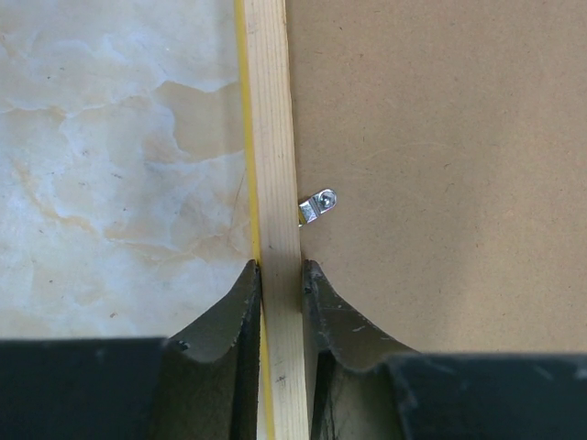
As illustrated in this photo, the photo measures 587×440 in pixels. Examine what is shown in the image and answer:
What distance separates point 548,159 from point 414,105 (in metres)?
0.072

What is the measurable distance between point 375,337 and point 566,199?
158 mm

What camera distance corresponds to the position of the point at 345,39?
0.153m

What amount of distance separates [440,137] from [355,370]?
144mm

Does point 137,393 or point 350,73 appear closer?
point 137,393

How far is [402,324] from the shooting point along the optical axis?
0.175 m

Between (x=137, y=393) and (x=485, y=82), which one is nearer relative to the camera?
(x=137, y=393)

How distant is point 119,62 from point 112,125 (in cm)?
2.2

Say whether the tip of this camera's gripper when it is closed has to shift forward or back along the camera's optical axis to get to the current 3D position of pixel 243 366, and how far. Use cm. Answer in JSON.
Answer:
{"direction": "back", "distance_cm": 9.1}

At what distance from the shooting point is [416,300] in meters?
0.175

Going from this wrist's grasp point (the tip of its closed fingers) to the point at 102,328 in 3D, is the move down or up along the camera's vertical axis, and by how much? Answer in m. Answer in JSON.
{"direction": "down", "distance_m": 0.021}

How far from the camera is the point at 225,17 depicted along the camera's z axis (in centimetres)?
14.4

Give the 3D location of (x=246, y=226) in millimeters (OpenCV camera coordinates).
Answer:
(-18, 3, 154)

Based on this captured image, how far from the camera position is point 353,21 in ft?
0.501

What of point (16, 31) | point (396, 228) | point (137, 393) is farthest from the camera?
point (396, 228)

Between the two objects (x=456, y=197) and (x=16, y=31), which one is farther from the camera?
(x=456, y=197)

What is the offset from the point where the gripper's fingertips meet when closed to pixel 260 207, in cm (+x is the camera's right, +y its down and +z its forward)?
(-0.8, -2.4, -0.6)

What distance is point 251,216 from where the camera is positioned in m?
0.149

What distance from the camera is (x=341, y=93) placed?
154mm

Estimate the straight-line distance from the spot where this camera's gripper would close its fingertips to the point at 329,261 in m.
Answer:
0.022

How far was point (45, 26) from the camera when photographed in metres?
0.130

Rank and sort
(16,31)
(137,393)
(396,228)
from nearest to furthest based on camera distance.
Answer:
(137,393) < (16,31) < (396,228)

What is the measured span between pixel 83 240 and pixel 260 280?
6.7 cm

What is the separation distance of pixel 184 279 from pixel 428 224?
10.4 cm

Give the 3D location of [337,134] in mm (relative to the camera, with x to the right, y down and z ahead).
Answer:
(17, -34, 156)

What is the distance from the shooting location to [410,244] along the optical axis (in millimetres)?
171

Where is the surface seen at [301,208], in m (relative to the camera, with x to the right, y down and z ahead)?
(0.003, -0.004, 0.153)
